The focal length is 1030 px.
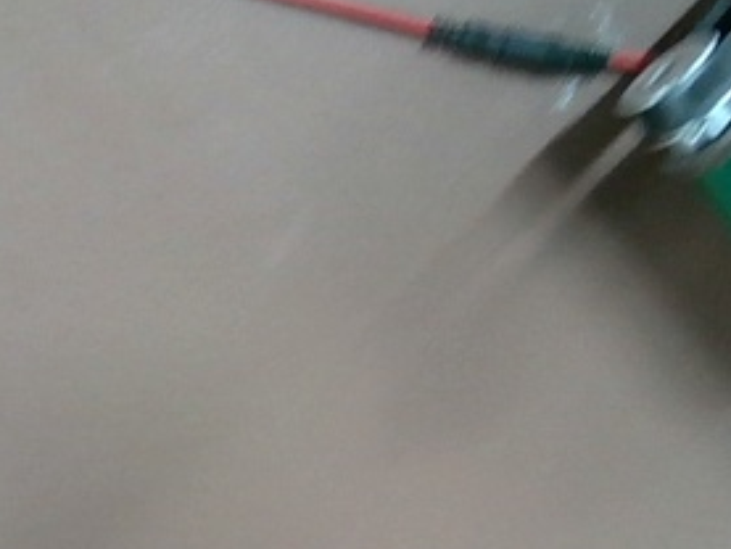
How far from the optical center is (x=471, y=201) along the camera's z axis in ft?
1.161

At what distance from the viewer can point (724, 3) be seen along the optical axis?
328mm

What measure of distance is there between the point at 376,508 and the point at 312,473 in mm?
26

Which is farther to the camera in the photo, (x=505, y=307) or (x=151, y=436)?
(x=505, y=307)

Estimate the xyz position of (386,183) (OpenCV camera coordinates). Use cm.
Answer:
(0.6, -2.9, 34.6)

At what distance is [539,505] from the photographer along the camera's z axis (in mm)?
373

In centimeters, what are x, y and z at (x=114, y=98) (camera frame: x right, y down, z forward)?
(-7.9, -5.5, 32.1)

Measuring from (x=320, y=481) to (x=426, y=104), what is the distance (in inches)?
5.15

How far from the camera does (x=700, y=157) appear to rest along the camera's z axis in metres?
0.303

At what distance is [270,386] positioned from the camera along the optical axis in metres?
0.344

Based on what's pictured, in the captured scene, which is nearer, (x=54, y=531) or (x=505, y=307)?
(x=54, y=531)

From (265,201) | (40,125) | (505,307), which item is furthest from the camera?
(505,307)

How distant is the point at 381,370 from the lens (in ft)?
1.158

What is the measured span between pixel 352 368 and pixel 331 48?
4.11 inches

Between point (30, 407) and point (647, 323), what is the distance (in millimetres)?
214

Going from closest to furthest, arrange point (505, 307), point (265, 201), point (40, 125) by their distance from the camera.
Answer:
1. point (40, 125)
2. point (265, 201)
3. point (505, 307)

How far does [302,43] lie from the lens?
0.334m

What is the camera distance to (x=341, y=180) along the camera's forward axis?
342mm

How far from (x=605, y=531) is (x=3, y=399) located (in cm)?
22.0

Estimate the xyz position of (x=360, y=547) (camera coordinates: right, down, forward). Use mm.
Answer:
(-2, 96, 358)

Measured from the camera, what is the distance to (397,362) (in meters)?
0.354

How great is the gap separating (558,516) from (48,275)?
19.9 cm

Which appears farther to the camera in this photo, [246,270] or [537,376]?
[537,376]
